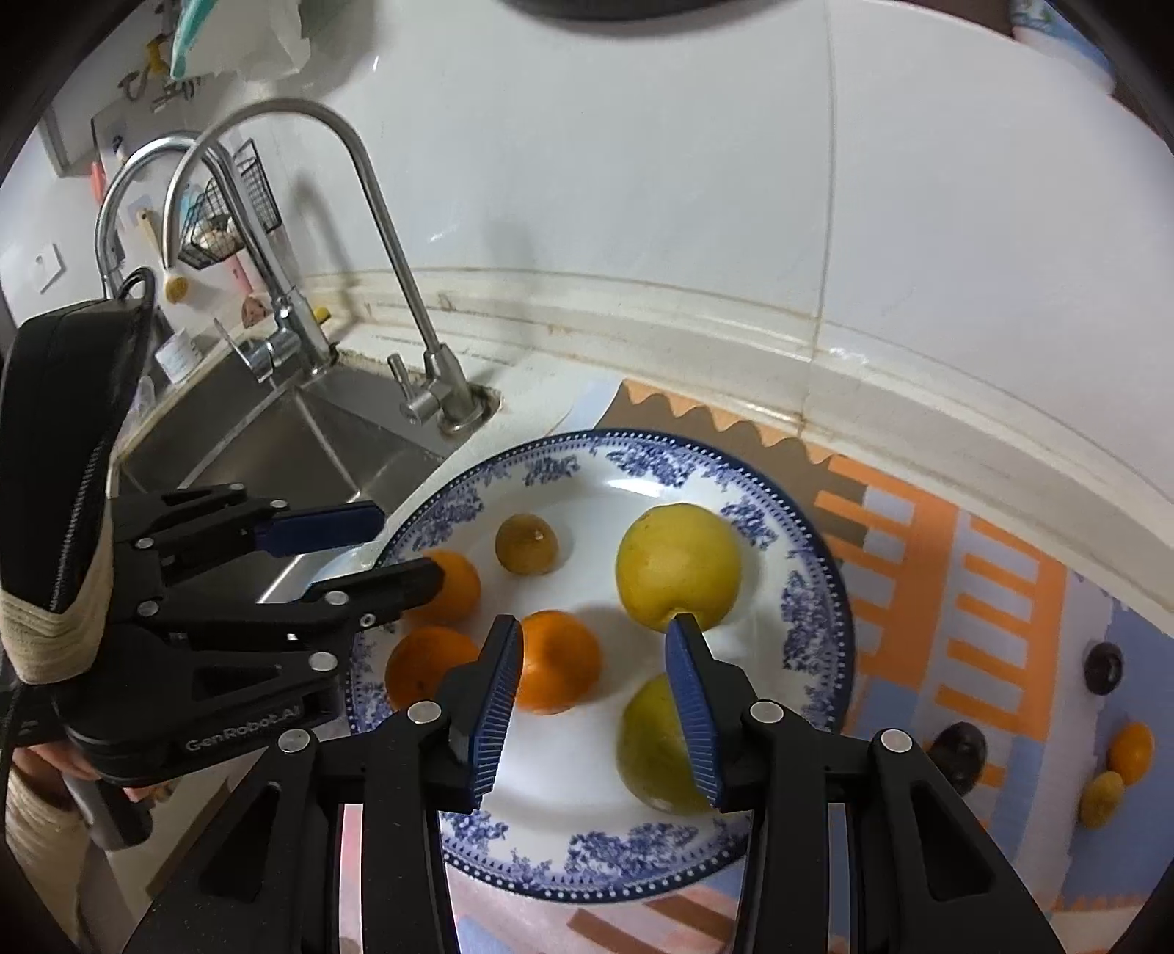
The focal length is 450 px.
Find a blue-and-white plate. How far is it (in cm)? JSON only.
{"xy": [815, 588], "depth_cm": 16.9}
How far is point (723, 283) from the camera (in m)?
0.23
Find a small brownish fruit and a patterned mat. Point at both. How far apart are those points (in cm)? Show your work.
Small brownish fruit: pixel (527, 544), depth: about 19.5 cm
Patterned mat: pixel (954, 558), depth: about 17.1 cm
Offset across the image: about 20.8 cm
Depth offset = 19.5 - 17.1 = 2.4 cm
Distance = sqrt(offset across the image^2 + depth offset^2) = sqrt(20.8^2 + 2.4^2) = 20.9 cm
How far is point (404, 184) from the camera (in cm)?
28.9
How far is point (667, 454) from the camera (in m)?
0.23
